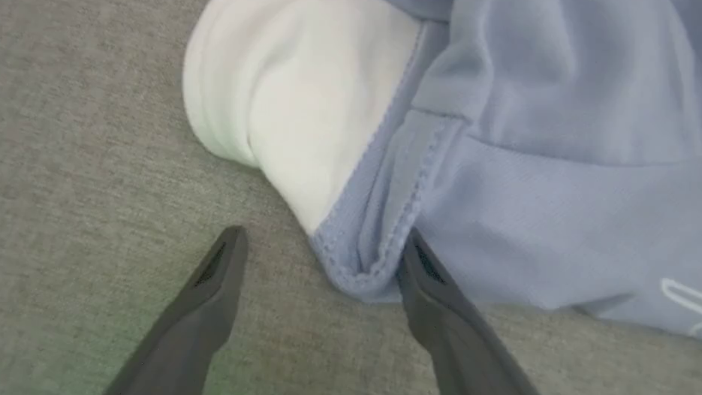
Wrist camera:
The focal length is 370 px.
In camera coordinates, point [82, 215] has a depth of 4 inches.
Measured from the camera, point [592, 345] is 5 inches away.
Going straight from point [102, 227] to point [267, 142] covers 2 inches.
